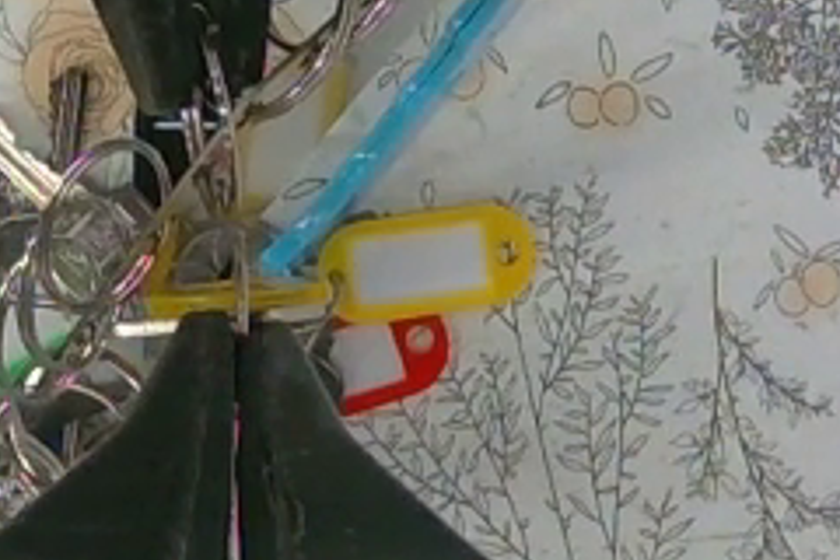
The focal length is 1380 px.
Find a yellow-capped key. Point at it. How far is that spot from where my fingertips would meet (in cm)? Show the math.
Where the fingertips would meet: pixel (240, 351), depth ≈ 14.9 cm
Yellow-capped key: pixel (456, 260), depth ≈ 29.6 cm
Ahead = object depth − fingertip depth = 29.6 − 14.9 = 14.7 cm
Right of the fingertips ≈ 4.6 cm
Down from the fingertips ≈ -0.1 cm
Total distance = √(ahead² + right² + down²) = √(14.7² + 4.6² + (-0.1)²) = 15.4 cm
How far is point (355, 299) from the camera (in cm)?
29.2
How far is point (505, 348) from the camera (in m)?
0.299
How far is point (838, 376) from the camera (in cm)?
30.4
